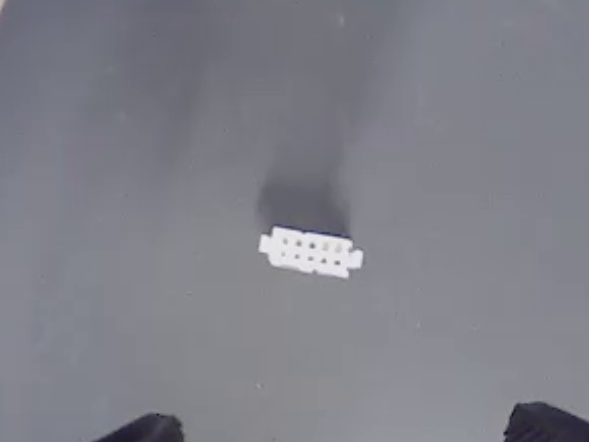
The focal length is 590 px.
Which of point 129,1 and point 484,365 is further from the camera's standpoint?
point 129,1

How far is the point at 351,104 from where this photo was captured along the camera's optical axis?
196 mm

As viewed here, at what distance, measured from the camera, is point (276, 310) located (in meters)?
0.189

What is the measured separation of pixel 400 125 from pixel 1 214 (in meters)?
0.165

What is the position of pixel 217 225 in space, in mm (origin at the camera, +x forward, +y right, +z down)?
(195, -26, 2)

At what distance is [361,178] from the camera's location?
0.630 ft

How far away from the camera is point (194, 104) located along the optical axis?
7.91 inches

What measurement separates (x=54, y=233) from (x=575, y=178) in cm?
19.4

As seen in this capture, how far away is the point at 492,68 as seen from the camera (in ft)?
0.632

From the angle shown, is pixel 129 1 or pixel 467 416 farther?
pixel 129 1

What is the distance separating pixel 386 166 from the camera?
192 millimetres

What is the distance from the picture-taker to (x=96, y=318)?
19.4cm

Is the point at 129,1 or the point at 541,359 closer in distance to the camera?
the point at 541,359

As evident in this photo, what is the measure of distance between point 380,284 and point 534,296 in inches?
2.11

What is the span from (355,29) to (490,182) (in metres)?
0.072

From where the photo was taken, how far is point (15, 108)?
8.24 inches

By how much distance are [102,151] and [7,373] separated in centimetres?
11.2

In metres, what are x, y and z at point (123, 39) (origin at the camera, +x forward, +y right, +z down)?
(0.208, -0.069, -0.068)

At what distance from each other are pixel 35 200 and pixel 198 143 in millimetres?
75

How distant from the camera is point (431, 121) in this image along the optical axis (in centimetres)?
19.2

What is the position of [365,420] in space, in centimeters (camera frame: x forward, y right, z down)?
(18.2, 2.2, 6.9)
